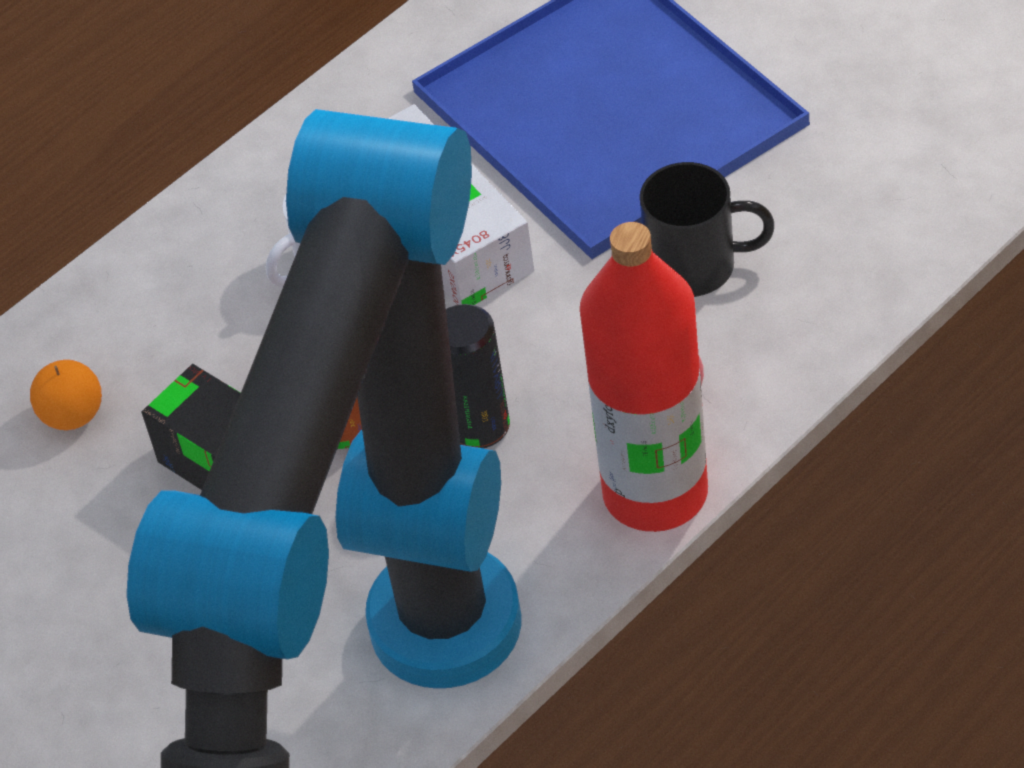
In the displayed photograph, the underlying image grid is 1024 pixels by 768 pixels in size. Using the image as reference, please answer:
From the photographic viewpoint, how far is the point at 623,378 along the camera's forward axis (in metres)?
2.061

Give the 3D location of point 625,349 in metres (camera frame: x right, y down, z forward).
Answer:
(0.085, -0.026, 2.033)

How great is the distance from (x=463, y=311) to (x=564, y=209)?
0.272m

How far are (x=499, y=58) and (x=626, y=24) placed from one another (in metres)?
0.127

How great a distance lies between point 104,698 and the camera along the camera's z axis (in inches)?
85.14

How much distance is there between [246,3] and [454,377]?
1.931 meters

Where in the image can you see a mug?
(697,223)

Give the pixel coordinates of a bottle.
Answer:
[645, 386]

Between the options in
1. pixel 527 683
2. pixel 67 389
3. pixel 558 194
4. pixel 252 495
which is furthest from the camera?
pixel 558 194

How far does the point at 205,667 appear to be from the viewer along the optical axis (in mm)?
1695

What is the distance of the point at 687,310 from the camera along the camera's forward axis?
2.043 metres

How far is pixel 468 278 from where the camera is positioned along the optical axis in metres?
2.356

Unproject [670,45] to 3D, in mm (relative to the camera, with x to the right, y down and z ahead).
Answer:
(150, -321, 2562)

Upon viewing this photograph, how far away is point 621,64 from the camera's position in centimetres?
255.3

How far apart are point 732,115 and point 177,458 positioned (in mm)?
617

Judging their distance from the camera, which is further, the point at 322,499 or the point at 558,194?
the point at 558,194

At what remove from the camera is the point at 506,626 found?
6.977 feet

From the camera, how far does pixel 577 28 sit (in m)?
2.590

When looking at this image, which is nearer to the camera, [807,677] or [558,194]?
[558,194]
